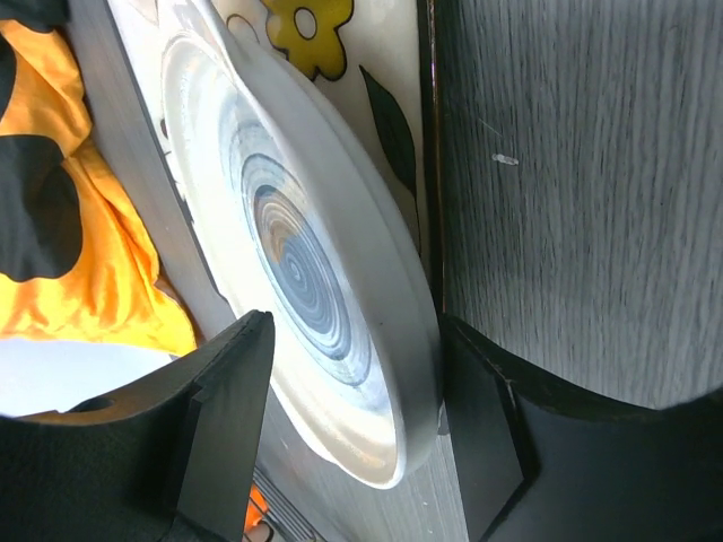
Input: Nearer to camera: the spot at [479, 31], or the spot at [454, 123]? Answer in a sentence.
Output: Looking at the spot at [479, 31] and the spot at [454, 123], the camera sits closer to the spot at [479, 31].
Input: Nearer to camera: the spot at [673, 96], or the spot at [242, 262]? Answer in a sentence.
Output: Looking at the spot at [673, 96] and the spot at [242, 262], the camera sits closer to the spot at [673, 96].
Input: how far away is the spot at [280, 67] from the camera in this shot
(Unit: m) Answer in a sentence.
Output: From the lens, the spot at [280, 67] is about 0.122 m away.
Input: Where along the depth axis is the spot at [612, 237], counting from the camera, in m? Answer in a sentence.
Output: The estimated depth of the spot at [612, 237] from the camera is 0.127 m.
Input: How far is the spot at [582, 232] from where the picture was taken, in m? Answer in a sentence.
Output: The spot at [582, 232] lies at roughly 0.133 m from the camera.
